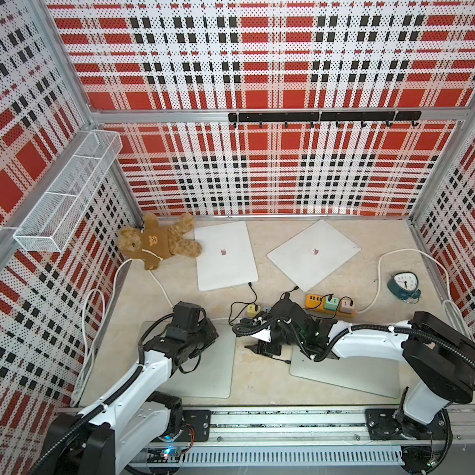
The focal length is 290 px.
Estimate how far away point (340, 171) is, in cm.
112.5
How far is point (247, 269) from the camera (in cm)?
105.7
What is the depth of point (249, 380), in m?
0.83
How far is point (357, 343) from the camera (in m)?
0.56
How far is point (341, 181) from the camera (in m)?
1.17
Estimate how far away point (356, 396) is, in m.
0.80
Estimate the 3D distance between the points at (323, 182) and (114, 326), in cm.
91.7
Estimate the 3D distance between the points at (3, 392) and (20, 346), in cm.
9.6
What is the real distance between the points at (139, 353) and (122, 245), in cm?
57.7
